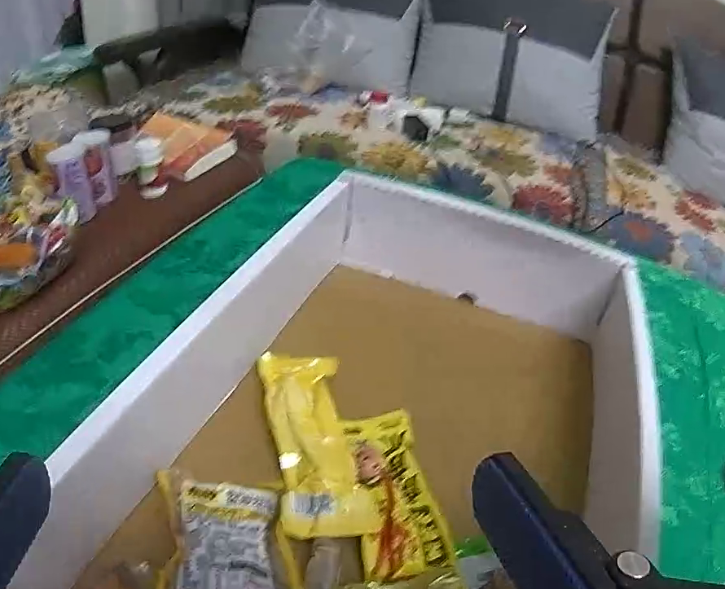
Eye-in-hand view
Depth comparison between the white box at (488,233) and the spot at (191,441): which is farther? The white box at (488,233) lies farther out.
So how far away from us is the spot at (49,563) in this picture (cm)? 20.7 cm.
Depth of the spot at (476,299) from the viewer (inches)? Estimated at 20.2 in.
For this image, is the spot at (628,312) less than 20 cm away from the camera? no
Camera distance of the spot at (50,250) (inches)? Around 20.9 in.
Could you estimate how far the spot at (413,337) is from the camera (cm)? Estimated at 45.9 cm.
